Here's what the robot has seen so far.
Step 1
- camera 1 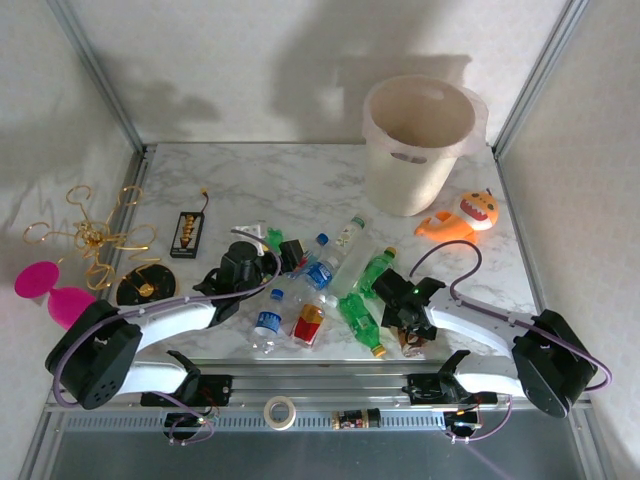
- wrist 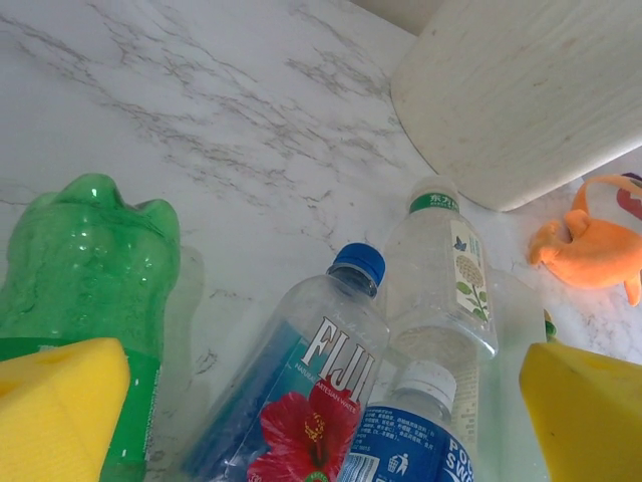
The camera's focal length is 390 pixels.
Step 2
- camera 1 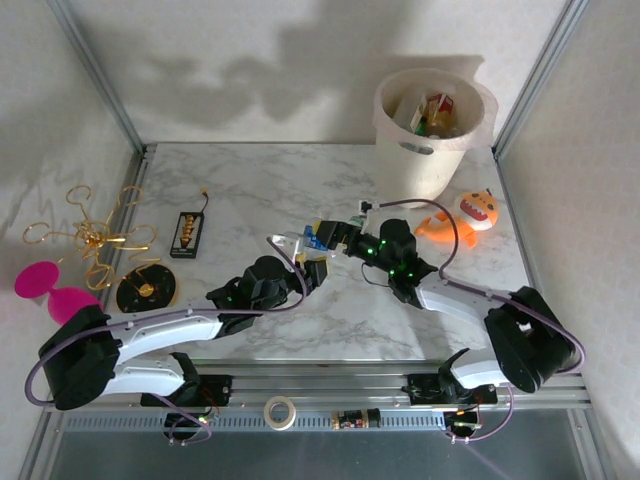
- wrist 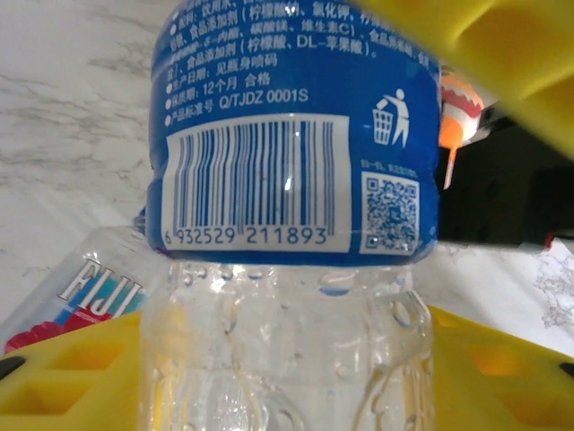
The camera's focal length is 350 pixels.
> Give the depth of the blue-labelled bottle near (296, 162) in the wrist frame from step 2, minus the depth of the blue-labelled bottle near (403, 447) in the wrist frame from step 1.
-4.2 inches
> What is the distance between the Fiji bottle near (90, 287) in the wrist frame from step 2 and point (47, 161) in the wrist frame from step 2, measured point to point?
approximately 5.9 inches
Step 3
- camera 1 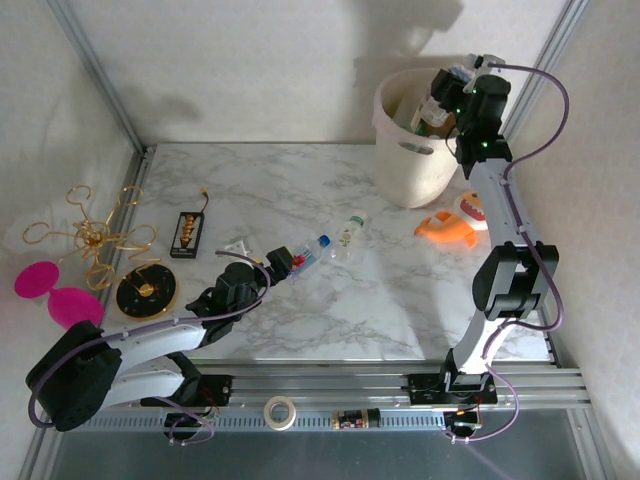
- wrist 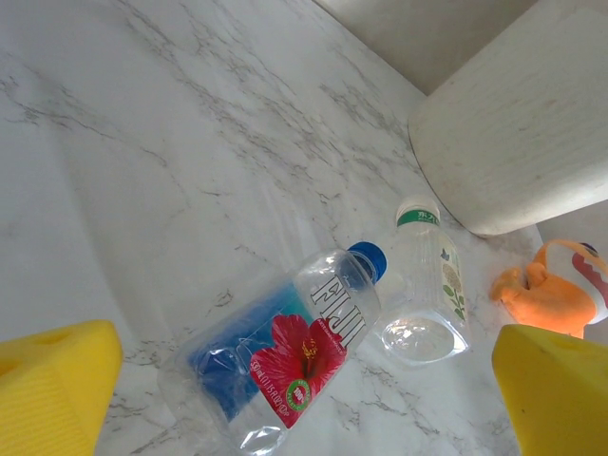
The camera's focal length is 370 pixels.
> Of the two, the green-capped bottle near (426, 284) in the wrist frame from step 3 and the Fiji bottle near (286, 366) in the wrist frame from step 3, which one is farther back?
the green-capped bottle
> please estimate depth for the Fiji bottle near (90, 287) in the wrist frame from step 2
approximately 7.2 inches
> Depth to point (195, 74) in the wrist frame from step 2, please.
approximately 2.6 inches
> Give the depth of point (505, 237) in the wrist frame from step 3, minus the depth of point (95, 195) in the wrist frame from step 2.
11.6 inches
